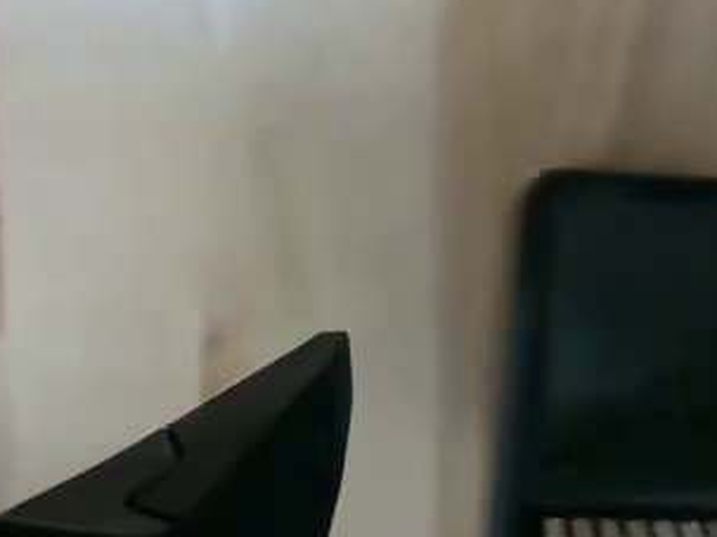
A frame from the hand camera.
The scene depth at pixel [353, 17] is 16 centimetres.
The scene depth at pixel [545, 41] is 16 centimetres.
The scene depth at pixel [377, 263] is 18 centimetres.
The scene depth at pixel [393, 230] is 18 centimetres.
The scene depth at pixel [389, 353] is 19 centimetres.
The scene depth at pixel [273, 112] is 17 centimetres.
The distance between the lens and pixel [46, 197] is 18 centimetres.
